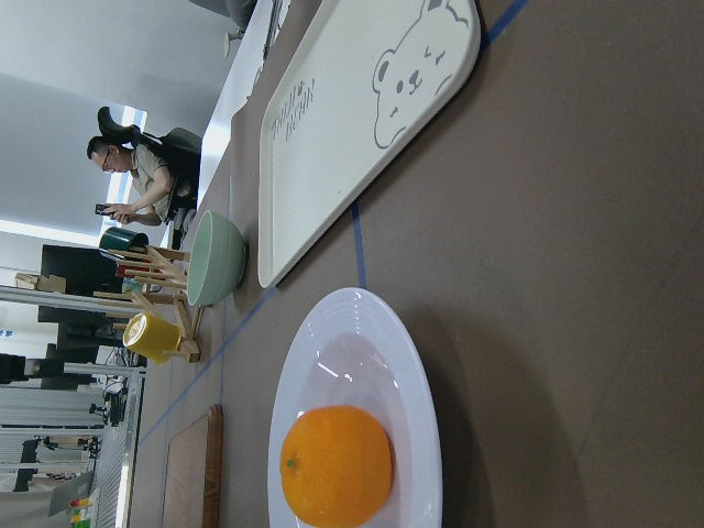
closest to lens, the round plate or the tray located at <375, 66>: the round plate
the yellow cup located at <150, 336> z distance from camera: 848 mm
width of the yellow cup located at <150, 336>: 65 mm
the orange distance from viewpoint: 292 mm
